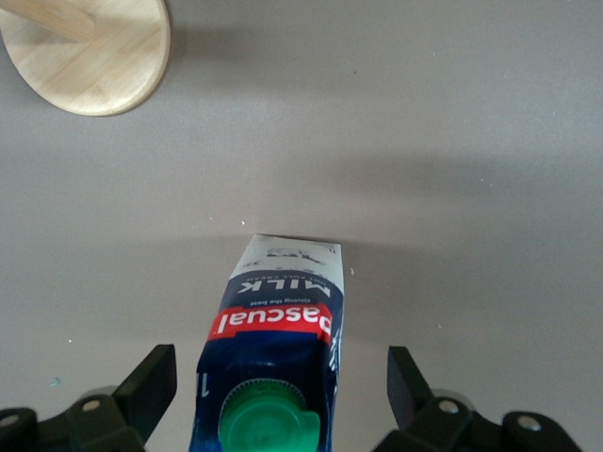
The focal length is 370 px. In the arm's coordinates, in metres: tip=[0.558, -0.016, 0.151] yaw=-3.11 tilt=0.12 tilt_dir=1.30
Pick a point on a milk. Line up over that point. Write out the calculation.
Milk: at (275, 348)
Going straight down, the gripper lands at: (281, 368)
Gap right in the image ≈ 0.001 m
Gap up in the image ≈ 0.022 m
Image right, in the arm's axes = (cos(yaw), sin(yaw)) = (cos(-3.11), sin(-3.11)) = (-1.000, -0.032)
Image up, in the arm's axes = (-sin(yaw), cos(yaw)) = (0.032, -1.000)
Move = gap right × image right + gap up × image up = 0.001 × (-1.000, -0.032) + 0.022 × (0.032, -1.000) = (0.000, -0.022) m
New position = tip + move = (0.558, -0.016) + (0.000, -0.022) = (0.558, -0.038) m
Distance to move = √(0.000² + (-0.022)²) = 0.022 m
Lined up to begin with (within 0.02 m)? 0.022 ≥ 0.02, so no
